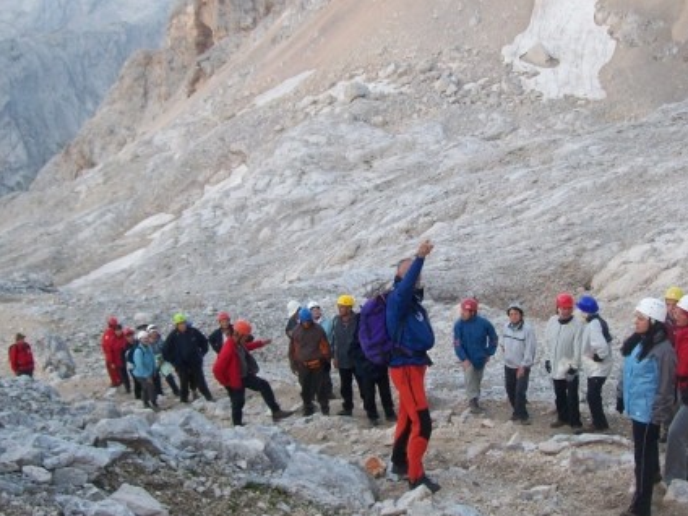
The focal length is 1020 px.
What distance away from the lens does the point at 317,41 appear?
173ft

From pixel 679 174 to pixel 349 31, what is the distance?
29412mm

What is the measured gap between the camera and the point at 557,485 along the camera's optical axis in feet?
28.6

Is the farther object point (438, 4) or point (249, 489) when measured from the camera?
point (438, 4)

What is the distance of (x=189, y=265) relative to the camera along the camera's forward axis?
3440 centimetres

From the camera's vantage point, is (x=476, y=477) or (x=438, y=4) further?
(x=438, y=4)

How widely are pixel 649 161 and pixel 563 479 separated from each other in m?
18.9

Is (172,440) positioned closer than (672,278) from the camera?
Yes

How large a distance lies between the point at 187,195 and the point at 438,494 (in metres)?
36.2

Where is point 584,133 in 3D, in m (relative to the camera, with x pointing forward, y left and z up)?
(32.17, -7.70, 3.97)

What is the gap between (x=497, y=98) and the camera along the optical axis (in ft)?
134

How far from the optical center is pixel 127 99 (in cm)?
7589

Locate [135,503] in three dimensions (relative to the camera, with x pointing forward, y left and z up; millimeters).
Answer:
(6798, 1381, -1630)

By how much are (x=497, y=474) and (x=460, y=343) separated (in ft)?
9.19

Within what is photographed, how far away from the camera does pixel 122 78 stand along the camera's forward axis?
77418 mm

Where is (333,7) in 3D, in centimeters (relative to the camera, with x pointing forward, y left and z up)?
(5604, 58, 1383)

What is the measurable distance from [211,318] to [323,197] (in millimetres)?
15184

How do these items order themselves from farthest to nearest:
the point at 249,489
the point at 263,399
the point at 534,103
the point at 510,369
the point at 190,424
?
the point at 534,103
the point at 263,399
the point at 510,369
the point at 190,424
the point at 249,489

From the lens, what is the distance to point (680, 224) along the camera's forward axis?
20.9 m

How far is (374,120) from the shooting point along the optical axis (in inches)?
1620

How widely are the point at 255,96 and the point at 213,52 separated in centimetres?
1631

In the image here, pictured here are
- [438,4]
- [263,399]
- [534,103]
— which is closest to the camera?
[263,399]

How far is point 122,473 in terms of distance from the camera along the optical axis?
24.4ft
